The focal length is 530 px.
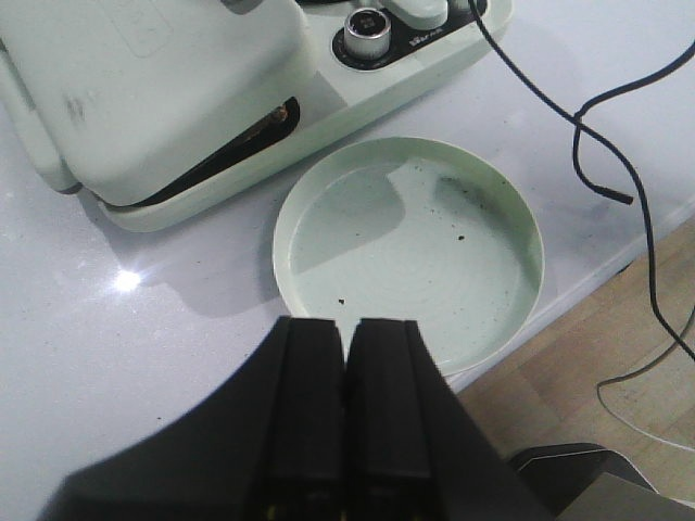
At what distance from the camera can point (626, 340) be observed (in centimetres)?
116.4

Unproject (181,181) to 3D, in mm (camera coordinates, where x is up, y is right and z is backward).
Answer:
(35, -106, -340)

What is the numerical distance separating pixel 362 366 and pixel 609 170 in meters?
0.389

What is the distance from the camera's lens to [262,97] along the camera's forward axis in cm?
31.2

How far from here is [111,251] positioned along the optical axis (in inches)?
15.20

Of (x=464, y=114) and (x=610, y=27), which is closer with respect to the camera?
(x=464, y=114)

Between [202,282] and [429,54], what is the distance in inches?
9.19

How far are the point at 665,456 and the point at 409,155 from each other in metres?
0.988

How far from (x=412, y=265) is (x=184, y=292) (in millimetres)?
160

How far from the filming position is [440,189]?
404 mm

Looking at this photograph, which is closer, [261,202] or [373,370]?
[373,370]

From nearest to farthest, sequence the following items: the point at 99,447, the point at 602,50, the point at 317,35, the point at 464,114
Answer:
1. the point at 99,447
2. the point at 317,35
3. the point at 464,114
4. the point at 602,50

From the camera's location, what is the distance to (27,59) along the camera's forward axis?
13.08 inches

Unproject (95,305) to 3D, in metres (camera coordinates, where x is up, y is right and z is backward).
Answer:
(-0.047, -0.174, -0.367)

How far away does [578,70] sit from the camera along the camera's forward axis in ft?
1.534

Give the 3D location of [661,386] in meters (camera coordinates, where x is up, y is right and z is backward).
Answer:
(-0.313, 0.650, -1.115)

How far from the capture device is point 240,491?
0.203 ft

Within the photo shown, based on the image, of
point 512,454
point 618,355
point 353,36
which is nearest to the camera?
point 353,36

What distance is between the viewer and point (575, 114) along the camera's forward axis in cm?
44.5

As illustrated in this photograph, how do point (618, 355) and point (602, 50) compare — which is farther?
point (618, 355)

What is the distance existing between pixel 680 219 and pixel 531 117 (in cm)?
13.6

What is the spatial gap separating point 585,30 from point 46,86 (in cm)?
44.2

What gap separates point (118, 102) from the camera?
0.306 m
